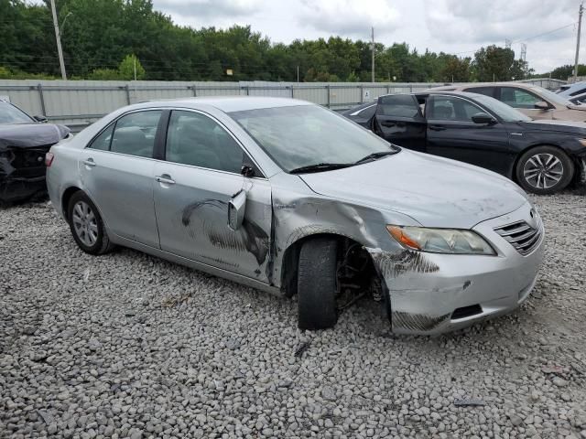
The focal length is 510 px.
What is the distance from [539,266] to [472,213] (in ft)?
2.12

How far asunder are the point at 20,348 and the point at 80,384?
2.22ft

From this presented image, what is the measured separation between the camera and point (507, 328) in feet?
10.9

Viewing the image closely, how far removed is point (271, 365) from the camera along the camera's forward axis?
3068 millimetres

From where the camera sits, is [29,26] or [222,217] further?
[29,26]

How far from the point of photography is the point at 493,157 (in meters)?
7.34

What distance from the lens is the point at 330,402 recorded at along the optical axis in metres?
2.71

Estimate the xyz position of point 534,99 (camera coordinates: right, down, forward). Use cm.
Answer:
(438, -219, 923)

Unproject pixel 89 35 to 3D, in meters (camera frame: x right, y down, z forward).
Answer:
(-25.40, -23.01, 63.41)

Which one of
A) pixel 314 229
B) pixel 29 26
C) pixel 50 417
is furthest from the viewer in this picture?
pixel 29 26

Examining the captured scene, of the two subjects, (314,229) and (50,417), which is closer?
(50,417)

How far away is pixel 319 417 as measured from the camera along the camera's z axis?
260cm

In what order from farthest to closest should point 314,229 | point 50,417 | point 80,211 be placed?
point 80,211, point 314,229, point 50,417

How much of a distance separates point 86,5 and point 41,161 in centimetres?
6755

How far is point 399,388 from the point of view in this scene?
2.81 meters

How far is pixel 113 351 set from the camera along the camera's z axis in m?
3.27

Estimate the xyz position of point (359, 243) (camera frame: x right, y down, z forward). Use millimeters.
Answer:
(401, 147, 3072)

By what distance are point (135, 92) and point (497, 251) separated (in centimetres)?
1758

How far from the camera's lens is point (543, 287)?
391 cm

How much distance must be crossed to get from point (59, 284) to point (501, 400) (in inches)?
138

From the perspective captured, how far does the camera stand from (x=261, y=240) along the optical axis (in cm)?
338

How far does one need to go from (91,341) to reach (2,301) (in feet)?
3.70

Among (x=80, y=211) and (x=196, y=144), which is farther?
(x=80, y=211)
